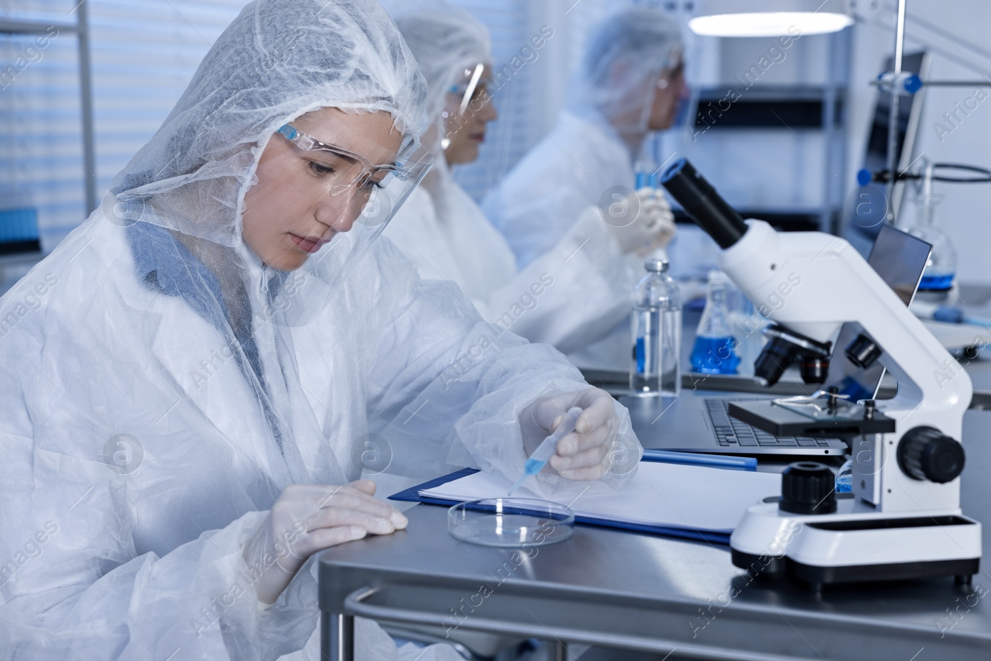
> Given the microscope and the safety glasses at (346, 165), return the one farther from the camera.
the safety glasses
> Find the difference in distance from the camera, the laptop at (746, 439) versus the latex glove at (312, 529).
about 1.1 feet
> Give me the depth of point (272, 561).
about 3.8 feet
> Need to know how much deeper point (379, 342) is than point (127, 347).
about 1.0 feet
